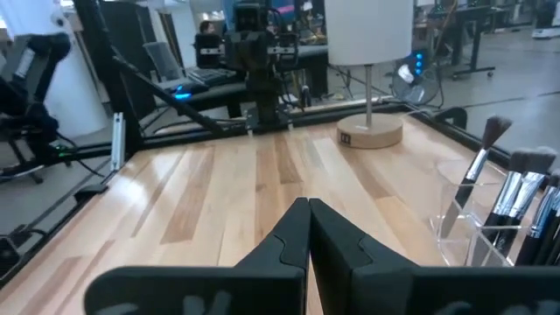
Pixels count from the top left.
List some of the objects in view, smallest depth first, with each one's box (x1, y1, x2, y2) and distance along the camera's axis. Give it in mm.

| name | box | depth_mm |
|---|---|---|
| makeup brush | [515, 170, 560, 266] | 216 |
| makeup brush | [495, 147, 556, 257] | 257 |
| makeup brush | [471, 149, 532, 266] | 268 |
| makeup brush | [440, 116, 513, 238] | 306 |
| clear acrylic brush holder | [430, 160, 505, 266] | 347 |
| white table lamp | [325, 0, 414, 149] | 495 |
| black desk | [428, 6, 495, 79] | 4094 |

